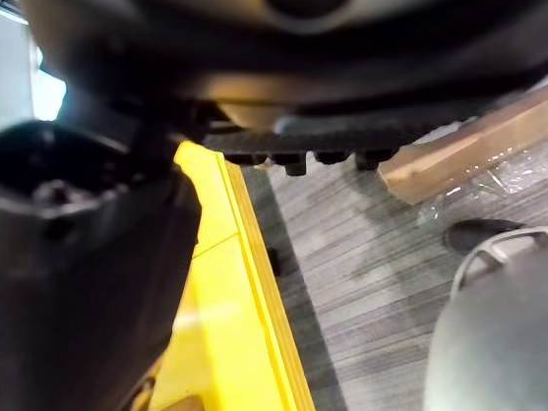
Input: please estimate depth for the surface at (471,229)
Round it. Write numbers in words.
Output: Fifty-four centimetres.
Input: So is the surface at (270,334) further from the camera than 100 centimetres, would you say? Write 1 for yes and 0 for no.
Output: 0
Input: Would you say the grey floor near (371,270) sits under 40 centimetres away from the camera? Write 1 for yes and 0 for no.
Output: 0
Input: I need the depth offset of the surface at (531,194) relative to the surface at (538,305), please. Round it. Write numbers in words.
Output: Thirty-seven centimetres.
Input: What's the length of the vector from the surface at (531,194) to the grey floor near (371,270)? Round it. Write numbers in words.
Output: Thirty-two centimetres.
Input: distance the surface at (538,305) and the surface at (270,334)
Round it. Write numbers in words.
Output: Forty-four centimetres.
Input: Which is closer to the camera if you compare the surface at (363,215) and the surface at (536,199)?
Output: The surface at (536,199).
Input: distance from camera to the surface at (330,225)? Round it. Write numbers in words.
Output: Seventy centimetres.
